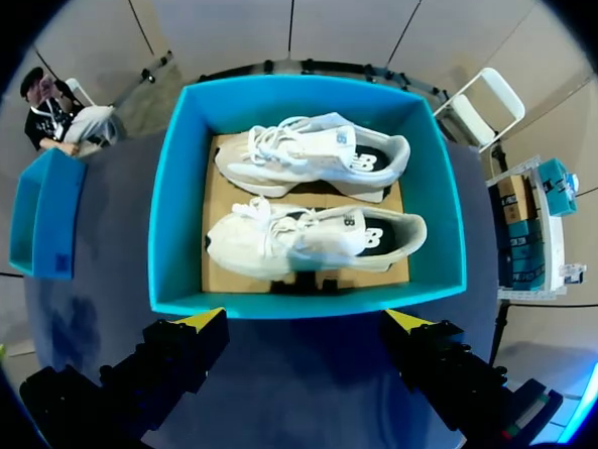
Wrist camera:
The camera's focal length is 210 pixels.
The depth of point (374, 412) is 278 mm.
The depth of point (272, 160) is 268 mm.
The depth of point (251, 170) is 281 mm.
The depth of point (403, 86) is 1422 mm.
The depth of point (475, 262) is 353 mm.
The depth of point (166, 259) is 212 mm.
